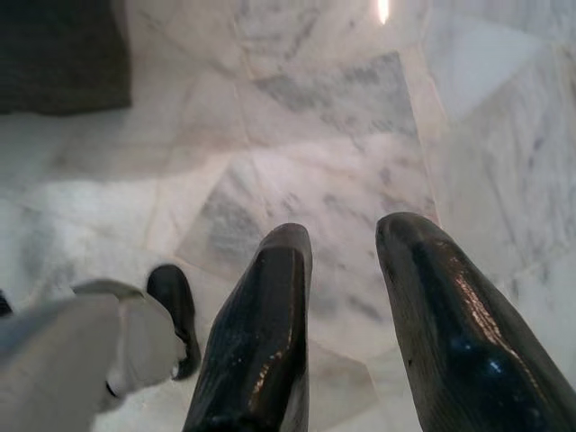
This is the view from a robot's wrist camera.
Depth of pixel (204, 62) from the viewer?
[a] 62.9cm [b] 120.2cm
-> a
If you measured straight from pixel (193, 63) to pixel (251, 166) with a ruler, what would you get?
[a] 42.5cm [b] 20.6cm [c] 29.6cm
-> b
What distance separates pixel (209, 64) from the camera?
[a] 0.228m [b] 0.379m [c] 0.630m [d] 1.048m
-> c
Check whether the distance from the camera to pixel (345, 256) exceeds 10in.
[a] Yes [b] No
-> a
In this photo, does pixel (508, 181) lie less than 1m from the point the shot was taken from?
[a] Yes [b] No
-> a
